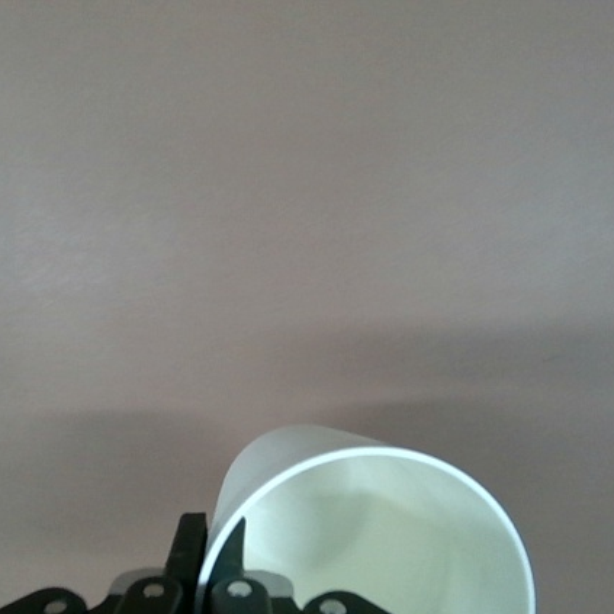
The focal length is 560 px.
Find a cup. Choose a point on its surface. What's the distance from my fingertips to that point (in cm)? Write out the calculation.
Where the fingertips would meet: at (210, 567), depth ~ 16.4 cm
Cup: at (346, 511), depth ~ 19.9 cm
Ahead = object depth - fingertip depth = 19.9 - 16.4 = 3.5 cm
Right of the fingertips ~ 4.6 cm
Down from the fingertips ~ -0.7 cm
Straight-line distance = sqrt(ahead**2 + right**2 + down**2) = sqrt(3.5**2 + 4.6**2 + (-0.7)**2) = 5.8 cm
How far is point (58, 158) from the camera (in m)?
0.291
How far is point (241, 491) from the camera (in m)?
0.151
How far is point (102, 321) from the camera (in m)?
0.300
